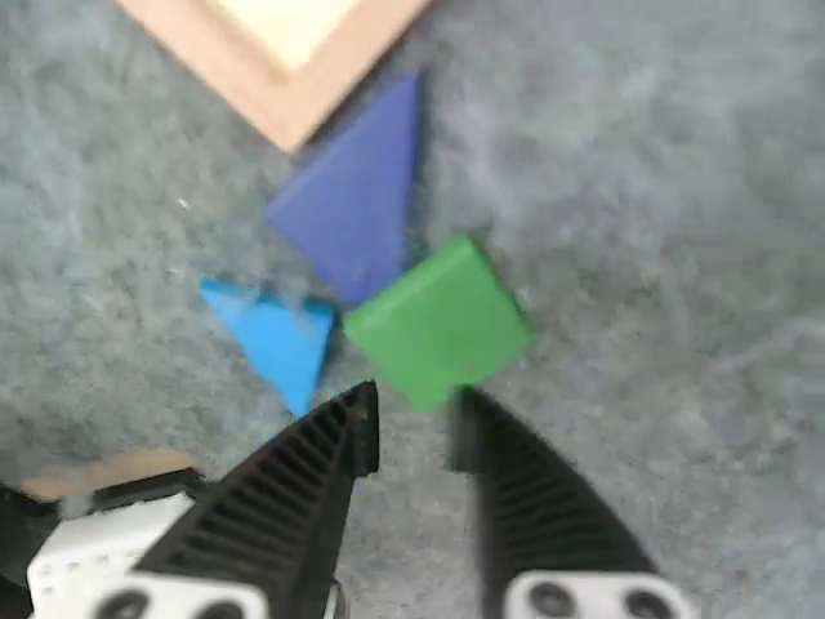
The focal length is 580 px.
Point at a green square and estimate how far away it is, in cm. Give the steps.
Position in the image: (438, 324)
Opposite edges: (378, 372), (502, 286)
Span in the image = √((502 - 378)² + (372 - 286)²) = 151 px
Actual span ≈ 3.7 cm
Distance = focal length · actual span / span in the image = 580 · 3.7 / 151 = 14.2 cm
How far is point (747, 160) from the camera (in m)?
0.13
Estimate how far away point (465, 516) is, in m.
0.18
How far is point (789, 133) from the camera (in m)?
0.12
